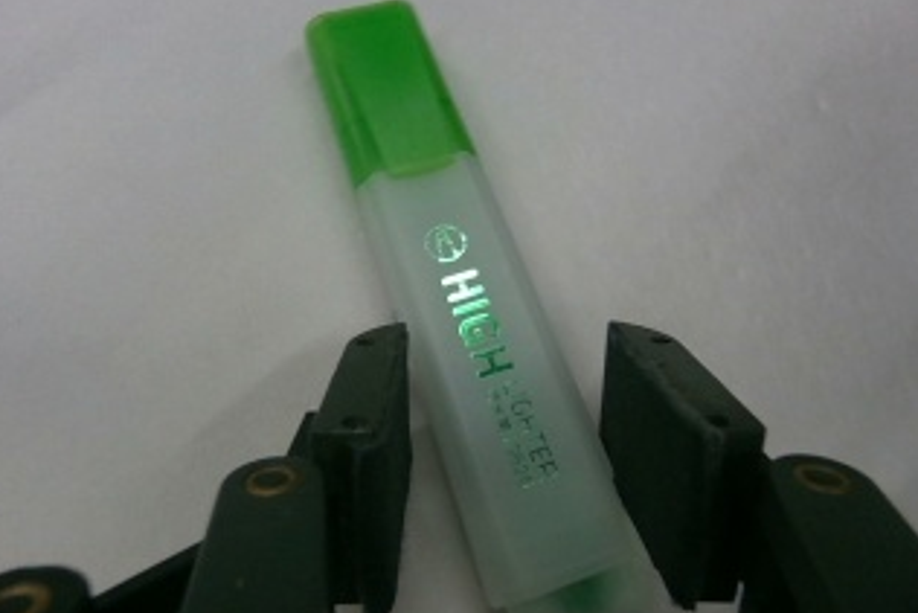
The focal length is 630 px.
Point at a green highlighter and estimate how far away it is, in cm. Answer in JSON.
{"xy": [544, 518], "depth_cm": 8.3}
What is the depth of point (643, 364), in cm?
8.2
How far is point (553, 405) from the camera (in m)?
0.088
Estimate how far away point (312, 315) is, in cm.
11.8
